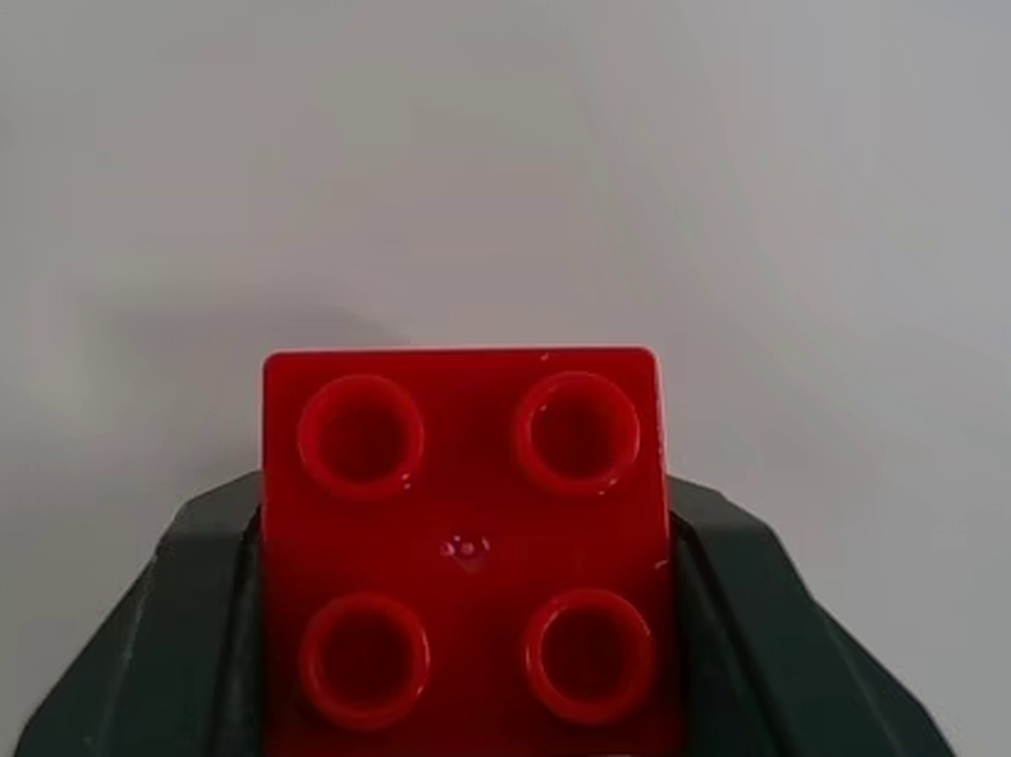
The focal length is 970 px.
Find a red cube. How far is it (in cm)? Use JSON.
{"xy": [468, 559], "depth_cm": 7.6}
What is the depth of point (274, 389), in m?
0.079
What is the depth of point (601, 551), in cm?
7.6
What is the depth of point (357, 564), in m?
0.077
